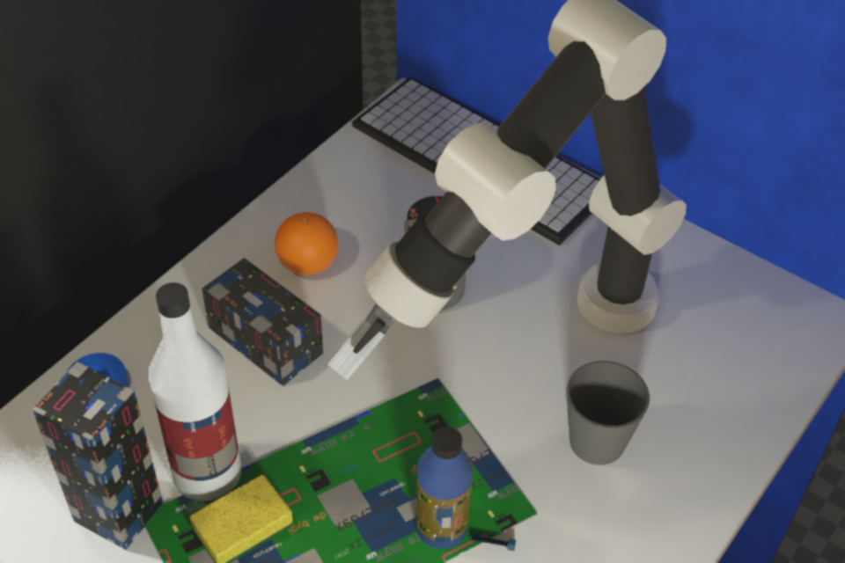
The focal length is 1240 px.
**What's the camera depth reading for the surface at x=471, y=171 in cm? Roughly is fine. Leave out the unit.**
110

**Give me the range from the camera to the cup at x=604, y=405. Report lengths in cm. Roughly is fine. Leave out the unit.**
142

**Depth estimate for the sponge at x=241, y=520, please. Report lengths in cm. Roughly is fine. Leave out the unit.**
131

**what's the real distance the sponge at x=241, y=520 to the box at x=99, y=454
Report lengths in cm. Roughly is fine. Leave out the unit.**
19

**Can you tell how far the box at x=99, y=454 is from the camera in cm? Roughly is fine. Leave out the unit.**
118

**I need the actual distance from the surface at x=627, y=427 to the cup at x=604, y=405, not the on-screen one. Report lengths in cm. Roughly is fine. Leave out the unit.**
9

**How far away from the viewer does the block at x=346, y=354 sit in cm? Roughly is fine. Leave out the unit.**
119

